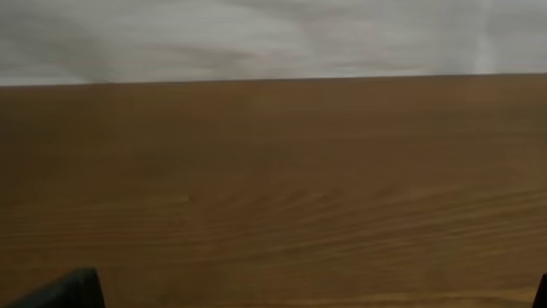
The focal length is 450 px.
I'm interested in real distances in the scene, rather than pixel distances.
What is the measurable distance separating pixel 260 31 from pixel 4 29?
334mm

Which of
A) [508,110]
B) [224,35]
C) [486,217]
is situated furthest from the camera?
[224,35]

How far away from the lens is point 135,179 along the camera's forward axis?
0.446 metres

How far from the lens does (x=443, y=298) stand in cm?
30.2

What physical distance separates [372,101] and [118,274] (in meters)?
0.359

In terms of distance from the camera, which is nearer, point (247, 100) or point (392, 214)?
point (392, 214)

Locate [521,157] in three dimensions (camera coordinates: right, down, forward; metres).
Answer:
(0.254, 0.004, 0.440)

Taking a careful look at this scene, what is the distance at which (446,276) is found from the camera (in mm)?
319

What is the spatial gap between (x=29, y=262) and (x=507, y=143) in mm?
457

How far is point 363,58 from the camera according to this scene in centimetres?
62.0

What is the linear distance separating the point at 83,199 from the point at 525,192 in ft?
1.314

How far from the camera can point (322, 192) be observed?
1.350 ft

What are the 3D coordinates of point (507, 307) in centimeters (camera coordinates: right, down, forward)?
(15.7, 10.3, 29.3)

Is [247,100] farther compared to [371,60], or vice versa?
[371,60]

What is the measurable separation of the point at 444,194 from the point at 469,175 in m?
0.044

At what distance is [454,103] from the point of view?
1.796 feet

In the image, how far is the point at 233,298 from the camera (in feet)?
1.036

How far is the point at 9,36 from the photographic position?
61.6 centimetres

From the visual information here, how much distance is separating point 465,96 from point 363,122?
0.159m

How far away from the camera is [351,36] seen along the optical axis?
0.604 m

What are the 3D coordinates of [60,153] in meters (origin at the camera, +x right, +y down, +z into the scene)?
(-0.223, -0.001, 0.494)

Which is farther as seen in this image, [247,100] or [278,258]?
[247,100]

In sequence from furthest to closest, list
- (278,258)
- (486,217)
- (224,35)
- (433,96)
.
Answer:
(224,35) > (433,96) > (486,217) > (278,258)
